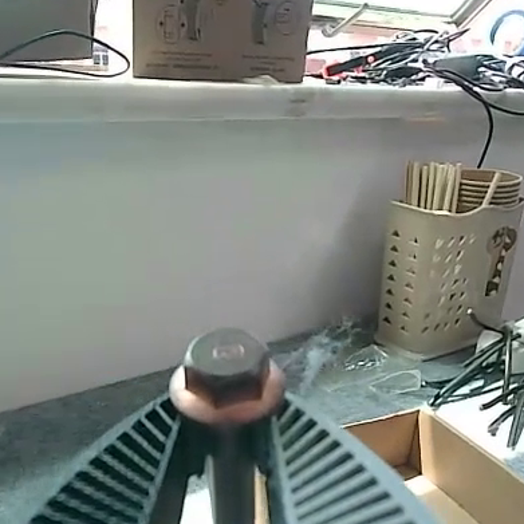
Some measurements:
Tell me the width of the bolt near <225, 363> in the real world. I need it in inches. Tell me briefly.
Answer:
0.6 inches or so.
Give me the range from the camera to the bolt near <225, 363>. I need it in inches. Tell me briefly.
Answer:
Around 4.4 inches.
